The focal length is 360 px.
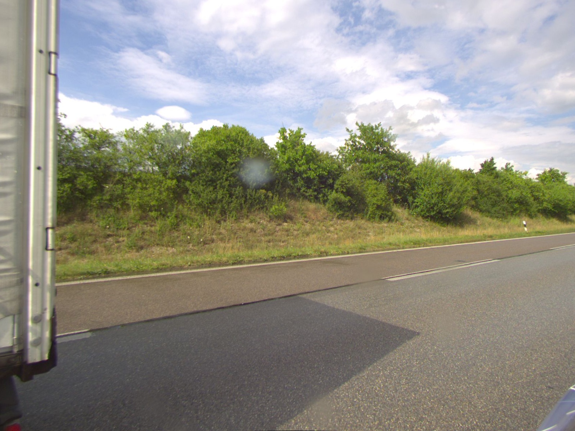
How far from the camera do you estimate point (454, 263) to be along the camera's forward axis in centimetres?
1019

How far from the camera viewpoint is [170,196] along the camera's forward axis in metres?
17.5

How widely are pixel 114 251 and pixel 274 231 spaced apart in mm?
8022

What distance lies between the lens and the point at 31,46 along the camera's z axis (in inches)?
56.4

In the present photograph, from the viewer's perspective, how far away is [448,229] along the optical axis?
2871 centimetres

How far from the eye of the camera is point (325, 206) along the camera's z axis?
23.3 meters

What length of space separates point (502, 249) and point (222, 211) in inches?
508

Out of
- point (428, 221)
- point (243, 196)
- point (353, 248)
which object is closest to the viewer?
point (353, 248)

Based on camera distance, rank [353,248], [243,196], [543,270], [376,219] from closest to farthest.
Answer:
1. [543,270]
2. [353,248]
3. [243,196]
4. [376,219]

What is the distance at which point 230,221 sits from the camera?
17.8 meters

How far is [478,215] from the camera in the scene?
3547 centimetres

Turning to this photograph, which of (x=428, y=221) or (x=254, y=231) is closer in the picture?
(x=254, y=231)

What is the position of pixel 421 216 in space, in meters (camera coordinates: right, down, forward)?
(10.97, 0.08, 29.07)

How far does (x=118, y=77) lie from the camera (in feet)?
5.19

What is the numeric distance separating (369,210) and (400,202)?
6086 mm

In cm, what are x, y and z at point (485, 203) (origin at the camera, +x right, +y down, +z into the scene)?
(2103, -125, 3741)

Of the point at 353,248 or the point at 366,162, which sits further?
the point at 366,162

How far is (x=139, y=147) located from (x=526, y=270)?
1718 centimetres

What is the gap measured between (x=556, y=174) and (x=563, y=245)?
53.5 m

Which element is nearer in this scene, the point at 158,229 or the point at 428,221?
the point at 158,229

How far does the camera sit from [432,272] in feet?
29.1

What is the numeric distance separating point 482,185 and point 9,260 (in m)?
41.3

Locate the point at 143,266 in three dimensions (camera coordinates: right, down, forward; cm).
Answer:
(-361, 122, 904)
